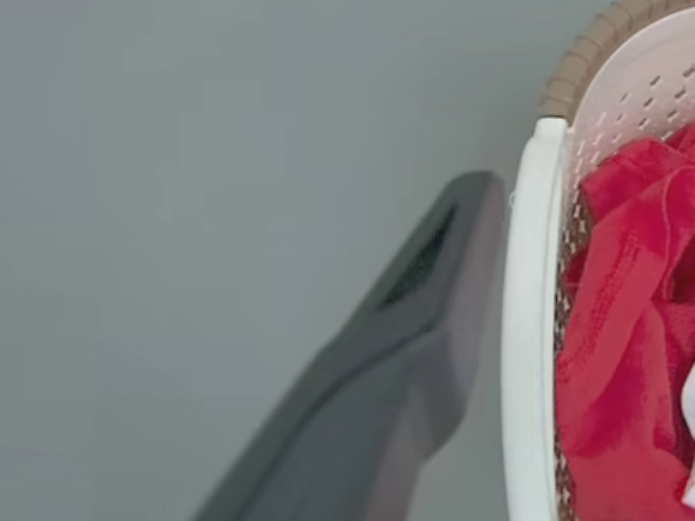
pixel x=625, y=509 z distance from camera: 25.8 cm
estimated depth of pixel x=288, y=6: 39.7 cm
depth to pixel x=136, y=494: 35.8 cm
